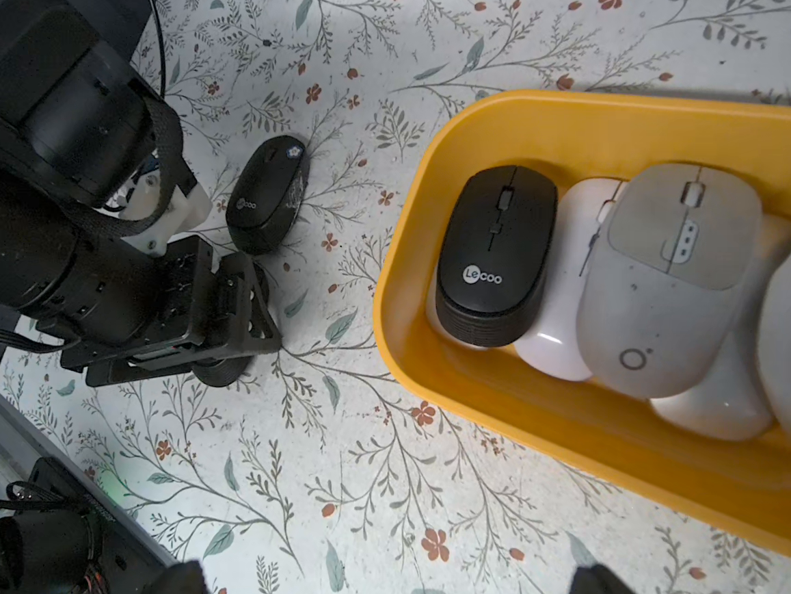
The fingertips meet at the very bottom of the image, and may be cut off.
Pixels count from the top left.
Is the storage box at x=537, y=107 positioned to the left or right of the gripper in this frame? right
how far do I still have to push forward to be even with the storage box at x=537, y=107
In cm, please. 21.2
